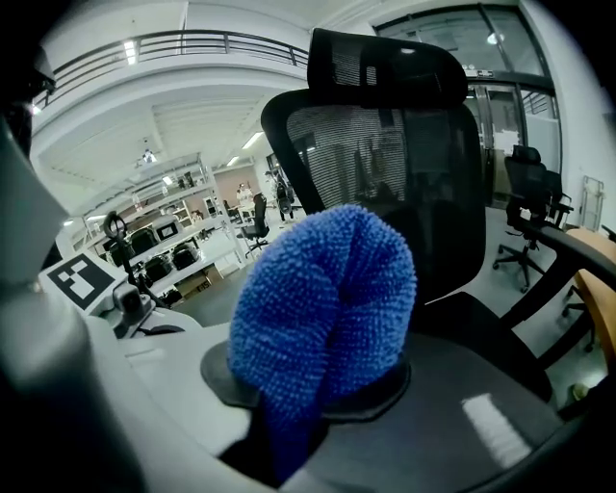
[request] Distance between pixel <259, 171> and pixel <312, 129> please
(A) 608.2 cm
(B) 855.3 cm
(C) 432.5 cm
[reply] A
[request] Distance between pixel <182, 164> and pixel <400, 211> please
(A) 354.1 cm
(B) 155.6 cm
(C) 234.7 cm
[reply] C
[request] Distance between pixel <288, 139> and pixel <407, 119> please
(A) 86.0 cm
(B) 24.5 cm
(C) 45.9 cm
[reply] B
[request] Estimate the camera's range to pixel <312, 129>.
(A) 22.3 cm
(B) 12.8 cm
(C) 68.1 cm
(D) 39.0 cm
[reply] A
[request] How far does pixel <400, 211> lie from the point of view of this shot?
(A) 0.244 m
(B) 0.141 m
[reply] A
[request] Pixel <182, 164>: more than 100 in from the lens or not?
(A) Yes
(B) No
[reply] B
